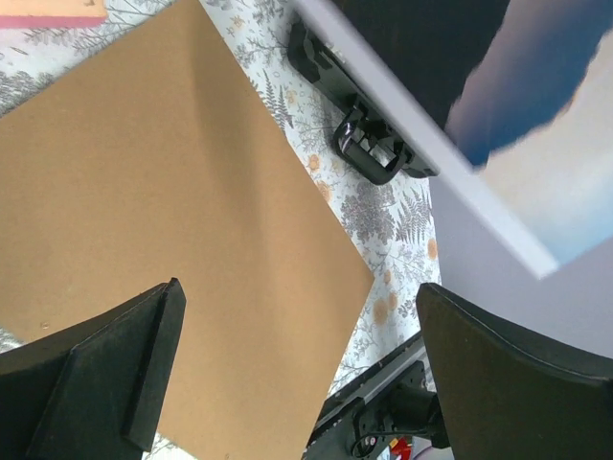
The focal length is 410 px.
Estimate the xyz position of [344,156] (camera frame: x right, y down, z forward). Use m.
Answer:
(0.049, -0.095, 0.534)

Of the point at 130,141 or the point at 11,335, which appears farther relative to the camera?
the point at 130,141

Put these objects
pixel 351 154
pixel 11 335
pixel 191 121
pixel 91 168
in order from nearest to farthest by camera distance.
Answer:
1. pixel 11 335
2. pixel 91 168
3. pixel 191 121
4. pixel 351 154

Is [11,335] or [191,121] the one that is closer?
[11,335]

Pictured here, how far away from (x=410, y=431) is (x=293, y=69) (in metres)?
0.494

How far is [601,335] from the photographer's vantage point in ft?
2.270

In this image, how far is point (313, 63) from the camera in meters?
0.460

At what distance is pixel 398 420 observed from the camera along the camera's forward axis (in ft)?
1.858

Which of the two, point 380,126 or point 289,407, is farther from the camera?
point 380,126

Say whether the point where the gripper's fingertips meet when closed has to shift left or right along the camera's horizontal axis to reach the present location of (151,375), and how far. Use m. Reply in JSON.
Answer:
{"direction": "left", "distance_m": 0.042}

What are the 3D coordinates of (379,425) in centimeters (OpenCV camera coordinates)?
(9.9, 26.6, 55.3)

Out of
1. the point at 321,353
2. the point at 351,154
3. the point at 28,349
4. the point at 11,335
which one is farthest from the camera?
the point at 351,154

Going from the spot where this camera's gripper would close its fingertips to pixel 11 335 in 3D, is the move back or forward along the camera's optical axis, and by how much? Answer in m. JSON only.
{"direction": "forward", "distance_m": 0.101}

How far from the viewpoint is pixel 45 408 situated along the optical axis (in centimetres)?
7.0

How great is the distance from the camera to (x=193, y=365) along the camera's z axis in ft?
1.135

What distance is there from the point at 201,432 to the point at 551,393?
340 mm

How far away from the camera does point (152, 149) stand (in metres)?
0.333

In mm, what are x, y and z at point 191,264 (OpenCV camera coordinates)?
(-99, 30, 352)

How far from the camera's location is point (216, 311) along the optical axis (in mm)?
369

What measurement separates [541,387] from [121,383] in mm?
90

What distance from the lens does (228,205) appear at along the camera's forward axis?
389 millimetres

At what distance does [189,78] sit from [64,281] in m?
0.202

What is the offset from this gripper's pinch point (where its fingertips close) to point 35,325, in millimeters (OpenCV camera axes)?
(-170, 40, 110)

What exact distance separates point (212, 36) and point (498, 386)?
39.6 centimetres

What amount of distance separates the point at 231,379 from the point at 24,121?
26.1 cm

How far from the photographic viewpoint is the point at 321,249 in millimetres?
493

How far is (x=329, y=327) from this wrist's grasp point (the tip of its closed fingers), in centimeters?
36.0
